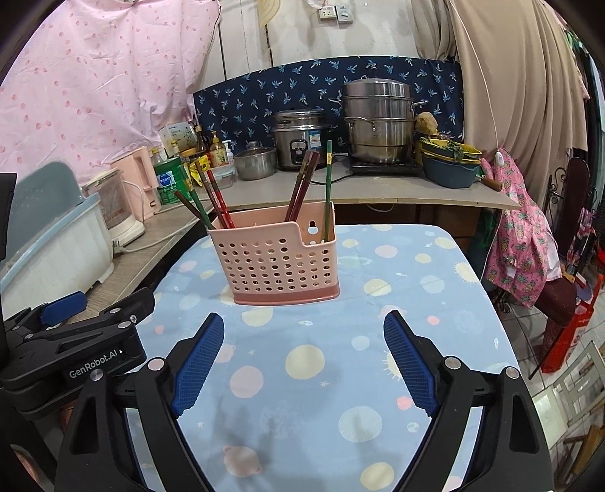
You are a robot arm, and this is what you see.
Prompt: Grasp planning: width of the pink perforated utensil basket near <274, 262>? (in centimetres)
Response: Maybe 18 centimetres.

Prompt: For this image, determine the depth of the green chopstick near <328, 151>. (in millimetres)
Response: About 330 millimetres.

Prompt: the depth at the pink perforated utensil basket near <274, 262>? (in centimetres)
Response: That's 34 centimetres.

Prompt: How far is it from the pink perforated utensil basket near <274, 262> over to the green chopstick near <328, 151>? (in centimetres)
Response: About 19 centimetres apart.

